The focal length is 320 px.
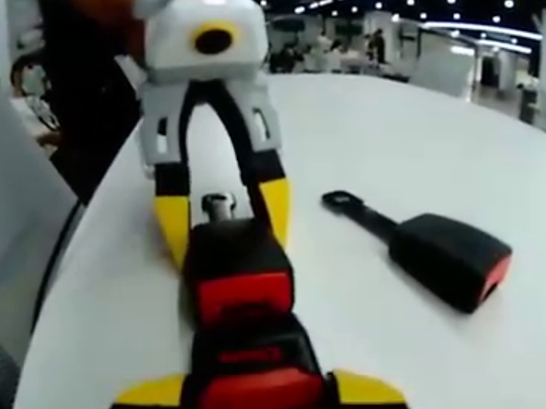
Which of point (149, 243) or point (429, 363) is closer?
point (429, 363)

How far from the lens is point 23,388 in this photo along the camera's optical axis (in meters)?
0.10

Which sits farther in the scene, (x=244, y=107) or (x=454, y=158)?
(x=454, y=158)

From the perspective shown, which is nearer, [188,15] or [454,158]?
[188,15]

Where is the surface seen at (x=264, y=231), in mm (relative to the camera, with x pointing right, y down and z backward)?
(-5, 15, -177)

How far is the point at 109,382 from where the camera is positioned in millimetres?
112

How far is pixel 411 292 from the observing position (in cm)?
16.8

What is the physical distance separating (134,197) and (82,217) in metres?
0.06

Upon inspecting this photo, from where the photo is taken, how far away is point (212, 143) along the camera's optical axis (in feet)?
1.41

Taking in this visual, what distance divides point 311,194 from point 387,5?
6194mm

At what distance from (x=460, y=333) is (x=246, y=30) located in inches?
8.07

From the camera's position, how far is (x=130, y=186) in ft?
1.02

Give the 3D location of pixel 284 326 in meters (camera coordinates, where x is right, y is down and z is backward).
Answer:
(0.005, 0.049, -0.121)

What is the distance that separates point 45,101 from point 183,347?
1.05 metres

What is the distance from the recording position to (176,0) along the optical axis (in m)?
0.15

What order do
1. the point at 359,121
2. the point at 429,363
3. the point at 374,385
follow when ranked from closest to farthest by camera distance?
1. the point at 374,385
2. the point at 429,363
3. the point at 359,121

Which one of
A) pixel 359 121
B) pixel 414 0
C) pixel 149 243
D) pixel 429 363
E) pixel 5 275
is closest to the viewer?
pixel 429 363

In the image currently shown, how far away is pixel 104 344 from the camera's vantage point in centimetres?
13.3

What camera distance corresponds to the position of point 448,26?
4.42 m

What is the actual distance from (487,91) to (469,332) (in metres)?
5.75

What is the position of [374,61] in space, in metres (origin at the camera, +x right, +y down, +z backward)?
(1.815, -2.561, -5.003)

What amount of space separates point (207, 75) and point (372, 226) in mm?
157

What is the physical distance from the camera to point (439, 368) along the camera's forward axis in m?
0.12
